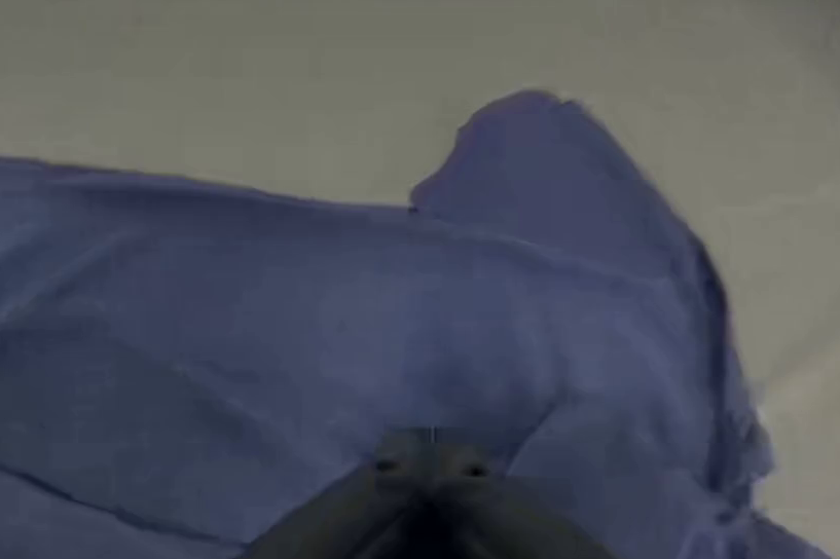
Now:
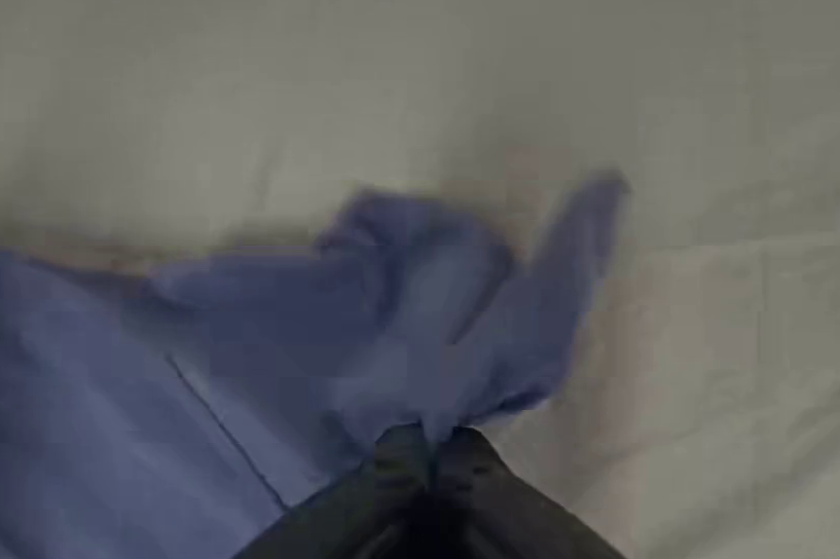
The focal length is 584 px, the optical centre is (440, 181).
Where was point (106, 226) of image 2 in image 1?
[338, 200]
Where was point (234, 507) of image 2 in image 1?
[485, 347]
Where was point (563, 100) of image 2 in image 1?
[629, 139]
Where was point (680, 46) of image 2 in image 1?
[689, 114]
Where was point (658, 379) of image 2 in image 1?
[732, 270]
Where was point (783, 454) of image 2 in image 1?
[827, 310]
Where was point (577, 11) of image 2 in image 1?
[622, 98]
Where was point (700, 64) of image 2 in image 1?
[704, 122]
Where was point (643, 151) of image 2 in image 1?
[683, 162]
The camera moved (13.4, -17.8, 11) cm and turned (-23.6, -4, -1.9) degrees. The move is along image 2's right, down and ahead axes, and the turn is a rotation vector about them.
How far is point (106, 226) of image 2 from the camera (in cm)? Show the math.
In image 1: (338, 200)
Lens distortion: too large to triangulate
Depth ≈ 27.5 cm
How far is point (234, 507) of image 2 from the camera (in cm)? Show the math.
In image 1: (485, 347)
Lens distortion: too large to triangulate
Depth ≈ 21.4 cm
